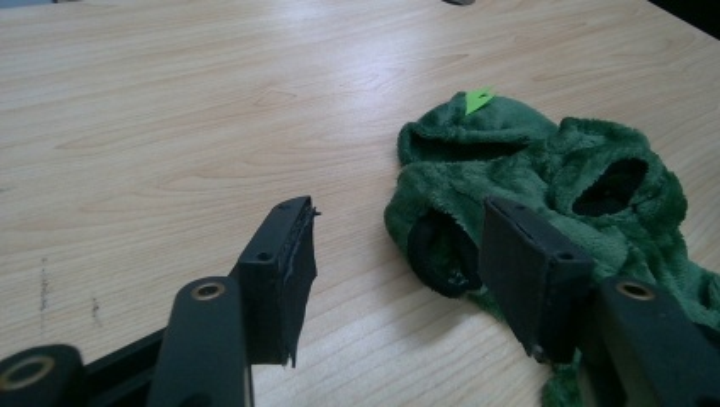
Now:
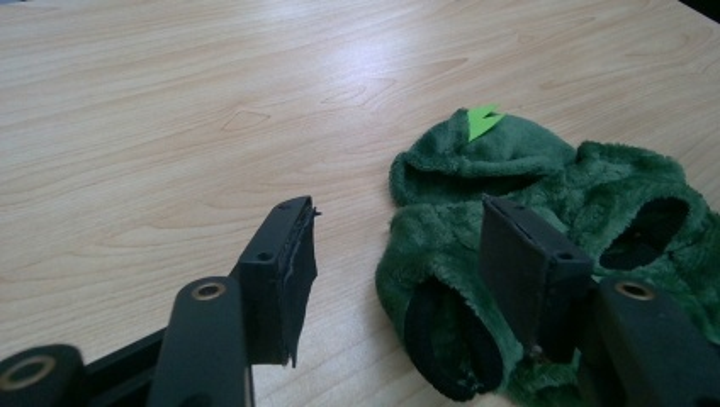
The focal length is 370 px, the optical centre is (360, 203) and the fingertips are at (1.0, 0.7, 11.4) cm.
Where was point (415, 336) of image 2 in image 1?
[416, 248]
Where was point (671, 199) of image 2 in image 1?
[634, 159]
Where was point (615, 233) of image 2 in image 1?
[585, 185]
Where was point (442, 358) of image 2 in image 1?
[436, 264]
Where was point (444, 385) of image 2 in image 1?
[437, 282]
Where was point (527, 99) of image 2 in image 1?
[520, 88]
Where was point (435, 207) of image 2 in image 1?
[435, 165]
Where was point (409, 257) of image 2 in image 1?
[412, 198]
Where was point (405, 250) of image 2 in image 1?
[409, 195]
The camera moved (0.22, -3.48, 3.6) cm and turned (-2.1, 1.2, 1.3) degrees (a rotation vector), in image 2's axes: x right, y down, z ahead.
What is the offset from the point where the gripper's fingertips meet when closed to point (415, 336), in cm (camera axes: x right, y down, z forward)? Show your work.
Same point in image 1: (416, 248)
Lens distortion: small
Corrected for the turn = (416, 248) rotated by (2.1, -1.2, -1.3) degrees = (409, 233)
Parallax in y = 233 - 336 = -103 px
Pixels from centre = 233 - 203 = 30 px
Depth = (focal length × move down - pixels from centre × move ahead) / parallax = (370 × (-3.48) - 30 × 3.6) / (-103) = (-1287.6 - 108) / (-103) = -1395.6 / (-103) = 13.5 cm
Right of the camera = (x - centre x) × depth / focal length = (415 - 360) × 13.5 / 370 = 2.0 cm
Down from the camera = (y - centre y) × depth / focal length = (336 - 203) × 13.5 / 370 = 4.9 cm
Offset = (right, down, depth) - fingertips = (2.0, 4.9, 13.5) - (1.0, 0.7, 11.4) = (1.0, 4.2, 2.1) cm
Would closing now pinch that exact spot? no
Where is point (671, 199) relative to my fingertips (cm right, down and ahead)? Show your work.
Same point in image 1: (634, 159)
Lens distortion: small
Corrected for the turn = (634, 159) rotated by (2.1, -1.2, -1.3) degrees = (622, 140)
Parallax in y = 140 - 199 = -59 px
Pixels from centre = 140 - 203 = -63 px
Depth = (focal length × move down - pixels from centre × move ahead) / parallax = (370 × (-3.48) - (-63) × 3.6) / (-59) = (-1287.6 - (-226.8)) / (-59) = -1060.8 / (-59) = 18.0 cm
Right of the camera ≈ 15.3 cm
Down from the camera ≈ -0.2 cm
Offset = (right, down, depth) - fingertips = (15.3, -0.2, 18.0) - (1.0, 0.7, 11.4) = (14.3, -0.9, 6.6) cm
Would closing now pinch that exact spot? no
